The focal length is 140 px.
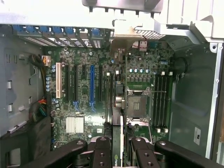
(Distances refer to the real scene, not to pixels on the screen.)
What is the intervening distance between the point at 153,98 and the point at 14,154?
0.31 metres

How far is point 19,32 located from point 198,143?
361 mm

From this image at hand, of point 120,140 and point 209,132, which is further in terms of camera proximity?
point 209,132

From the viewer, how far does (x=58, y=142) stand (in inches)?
14.18

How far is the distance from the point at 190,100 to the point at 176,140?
118 millimetres

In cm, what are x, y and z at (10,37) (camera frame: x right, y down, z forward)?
(-16.4, -7.8, 22.0)

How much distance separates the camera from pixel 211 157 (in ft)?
0.72

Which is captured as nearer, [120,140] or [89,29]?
[120,140]

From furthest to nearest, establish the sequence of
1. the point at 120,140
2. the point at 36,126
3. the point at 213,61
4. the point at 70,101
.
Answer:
1. the point at 70,101
2. the point at 36,126
3. the point at 213,61
4. the point at 120,140

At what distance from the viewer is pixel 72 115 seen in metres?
0.35

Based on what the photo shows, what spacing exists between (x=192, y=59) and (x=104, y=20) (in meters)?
0.20

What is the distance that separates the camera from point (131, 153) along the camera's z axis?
100 millimetres

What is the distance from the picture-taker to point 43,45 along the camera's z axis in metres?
0.31

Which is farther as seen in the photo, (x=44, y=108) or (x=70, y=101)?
(x=70, y=101)

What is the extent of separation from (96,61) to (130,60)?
0.09m

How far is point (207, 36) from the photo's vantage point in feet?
0.67

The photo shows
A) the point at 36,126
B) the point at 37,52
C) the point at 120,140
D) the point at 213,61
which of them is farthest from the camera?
the point at 37,52

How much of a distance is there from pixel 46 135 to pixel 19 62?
0.17 m

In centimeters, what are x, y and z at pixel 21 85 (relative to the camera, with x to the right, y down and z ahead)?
(-17.0, 0.1, 25.6)

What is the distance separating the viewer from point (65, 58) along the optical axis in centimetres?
33.9

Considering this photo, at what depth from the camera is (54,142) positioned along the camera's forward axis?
1.177ft

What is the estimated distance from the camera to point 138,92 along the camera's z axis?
0.35 meters

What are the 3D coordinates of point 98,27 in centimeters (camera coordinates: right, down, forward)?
(-1.8, -8.1, 19.2)
